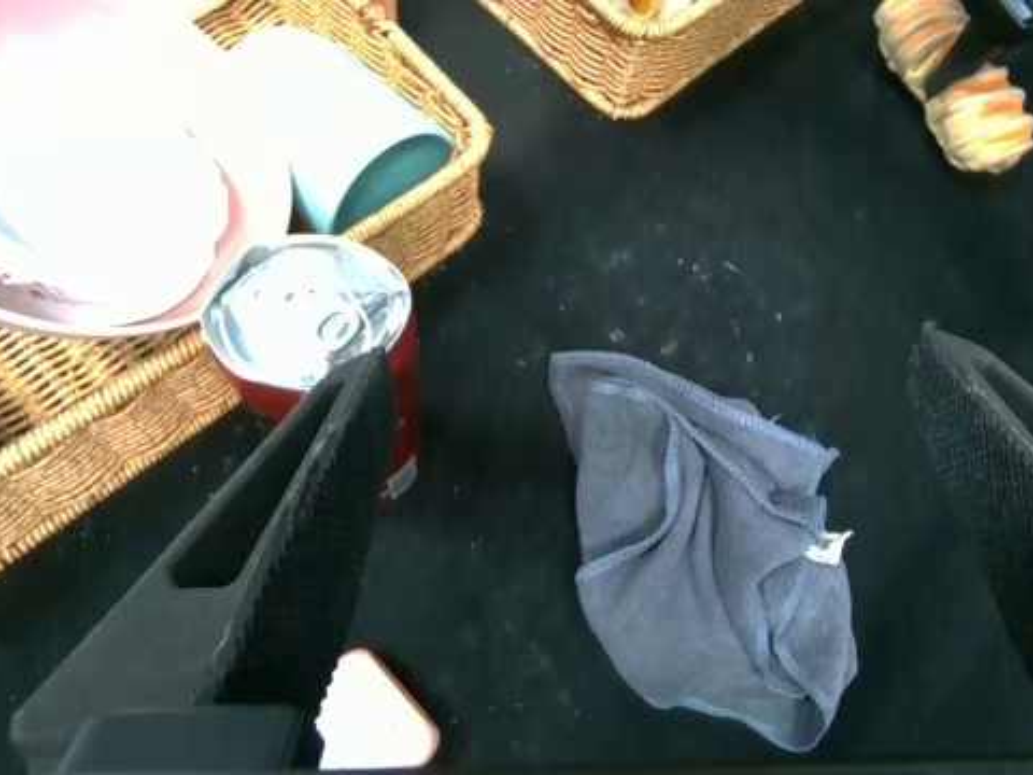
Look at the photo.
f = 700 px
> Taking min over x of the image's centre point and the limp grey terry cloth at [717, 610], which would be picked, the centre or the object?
The centre
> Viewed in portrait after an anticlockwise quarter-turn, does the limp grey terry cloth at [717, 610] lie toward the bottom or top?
Top
